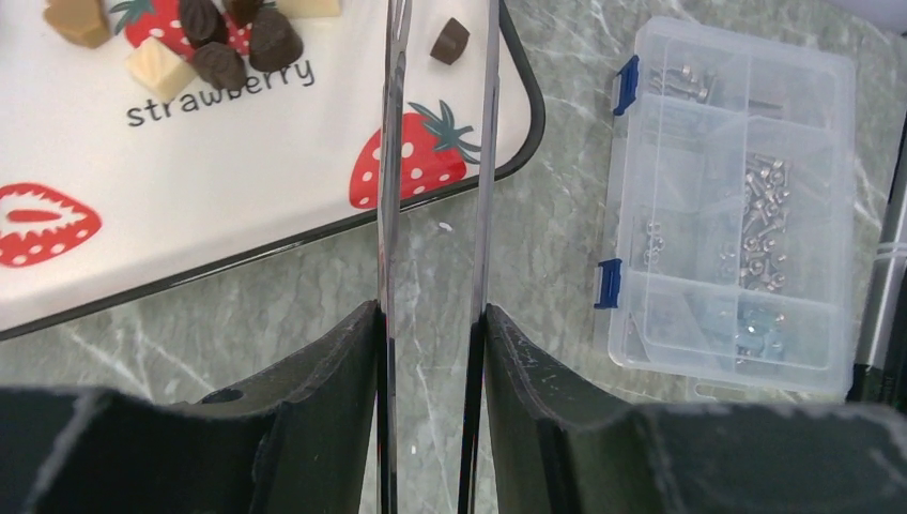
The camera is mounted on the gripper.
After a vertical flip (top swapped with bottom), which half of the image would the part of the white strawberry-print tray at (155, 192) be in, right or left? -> Left.
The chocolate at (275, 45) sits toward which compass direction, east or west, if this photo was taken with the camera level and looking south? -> East.
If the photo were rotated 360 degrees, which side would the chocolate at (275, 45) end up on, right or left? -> Left.
